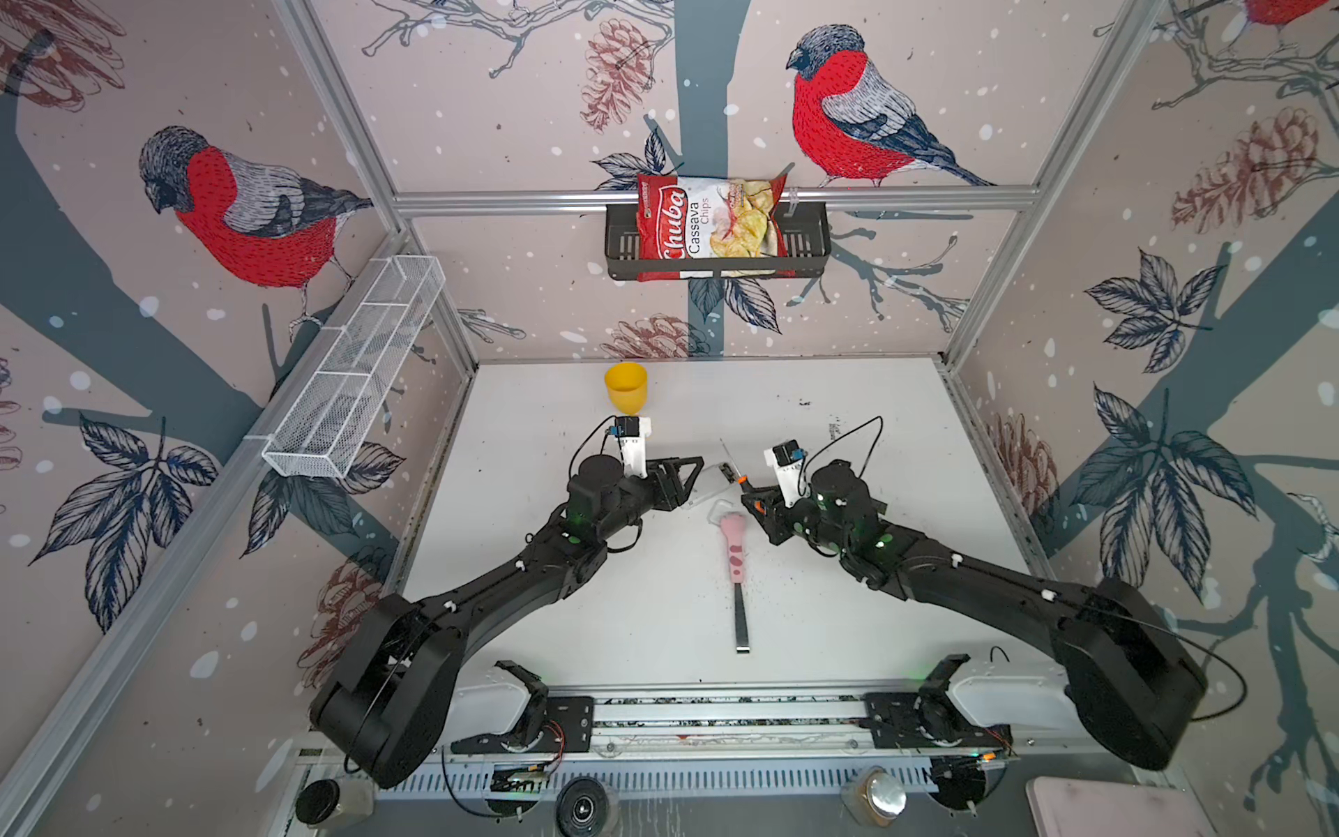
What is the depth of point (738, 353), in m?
1.274
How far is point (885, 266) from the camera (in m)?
1.097
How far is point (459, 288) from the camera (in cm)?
111.6
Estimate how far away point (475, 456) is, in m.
1.064
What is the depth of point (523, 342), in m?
1.234
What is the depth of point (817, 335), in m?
1.235
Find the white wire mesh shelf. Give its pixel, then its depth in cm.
(392, 293), 91.9 cm
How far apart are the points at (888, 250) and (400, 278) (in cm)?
96.8
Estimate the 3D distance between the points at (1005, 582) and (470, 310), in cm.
111.3
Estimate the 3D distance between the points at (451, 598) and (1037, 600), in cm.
55.8
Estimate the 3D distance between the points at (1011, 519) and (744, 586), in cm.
55.1
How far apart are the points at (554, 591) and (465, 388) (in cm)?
82.3
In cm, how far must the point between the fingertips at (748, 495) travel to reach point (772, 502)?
8.7
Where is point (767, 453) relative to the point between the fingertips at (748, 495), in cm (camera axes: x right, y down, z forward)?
1.8, -7.7, -8.0
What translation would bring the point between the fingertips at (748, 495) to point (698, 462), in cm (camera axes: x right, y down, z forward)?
-8.5, -6.2, -6.0
